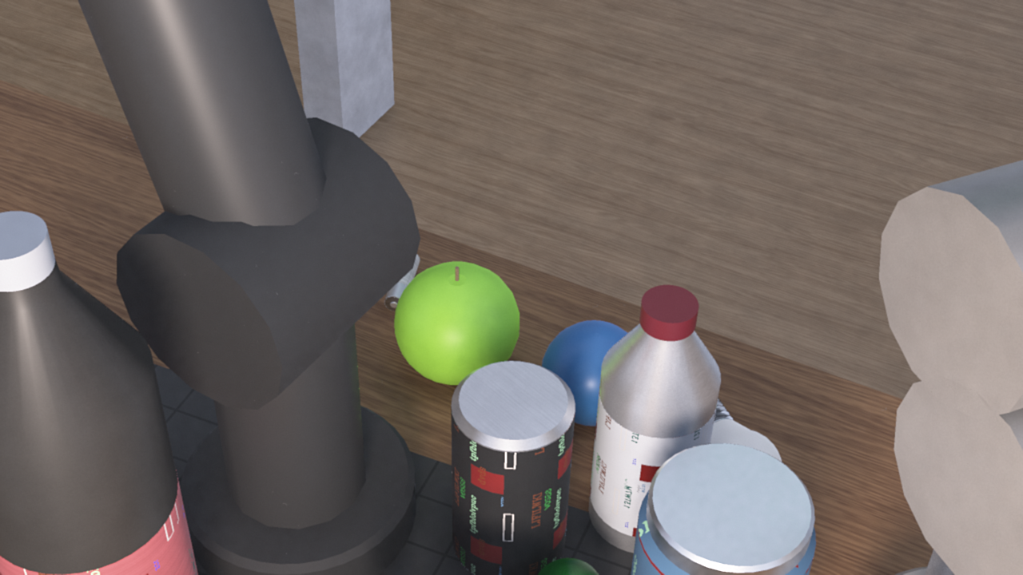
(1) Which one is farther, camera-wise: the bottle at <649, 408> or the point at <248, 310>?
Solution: The bottle at <649, 408> is further away.
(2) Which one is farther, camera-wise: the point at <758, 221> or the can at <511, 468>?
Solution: The point at <758, 221> is further away.
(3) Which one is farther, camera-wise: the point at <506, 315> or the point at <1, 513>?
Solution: The point at <506, 315> is further away.
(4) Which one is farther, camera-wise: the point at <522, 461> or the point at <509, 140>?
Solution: The point at <509, 140> is further away.
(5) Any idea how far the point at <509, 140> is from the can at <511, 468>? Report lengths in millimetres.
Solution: ~1692 millimeters
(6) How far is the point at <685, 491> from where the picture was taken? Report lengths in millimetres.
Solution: I'd say 687 millimeters.
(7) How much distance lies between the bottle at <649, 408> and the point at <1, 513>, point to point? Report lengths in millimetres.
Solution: About 327 millimeters.
